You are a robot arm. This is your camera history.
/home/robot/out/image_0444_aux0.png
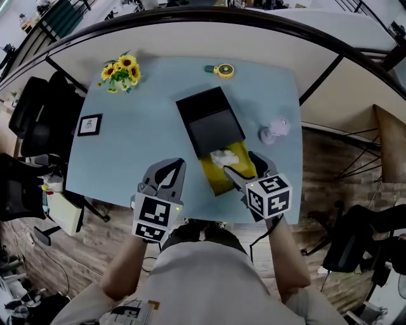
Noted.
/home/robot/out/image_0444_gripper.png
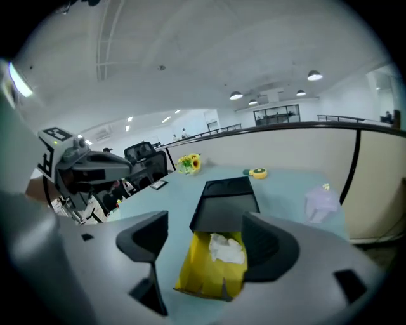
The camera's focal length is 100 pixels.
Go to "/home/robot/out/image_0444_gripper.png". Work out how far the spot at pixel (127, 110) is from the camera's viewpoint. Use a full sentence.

Seen from the camera, the spot at pixel (127, 110) lies at a depth of 2212 millimeters.

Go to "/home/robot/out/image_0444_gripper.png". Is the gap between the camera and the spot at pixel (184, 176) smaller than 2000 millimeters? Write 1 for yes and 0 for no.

1

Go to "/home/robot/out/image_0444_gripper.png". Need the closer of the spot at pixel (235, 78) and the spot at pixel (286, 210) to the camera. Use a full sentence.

Between the spot at pixel (235, 78) and the spot at pixel (286, 210), the lens is nearest to the spot at pixel (286, 210).

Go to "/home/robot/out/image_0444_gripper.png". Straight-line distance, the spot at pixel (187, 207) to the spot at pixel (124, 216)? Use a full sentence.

The Euclidean distance from the spot at pixel (187, 207) to the spot at pixel (124, 216) measures 430 millimeters.

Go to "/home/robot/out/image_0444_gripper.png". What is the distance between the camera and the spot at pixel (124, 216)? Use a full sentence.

The range from the camera to the spot at pixel (124, 216) is 451 millimeters.

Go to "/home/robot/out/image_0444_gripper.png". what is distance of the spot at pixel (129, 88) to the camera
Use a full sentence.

Looking through the camera, the spot at pixel (129, 88) is about 1945 millimeters away.

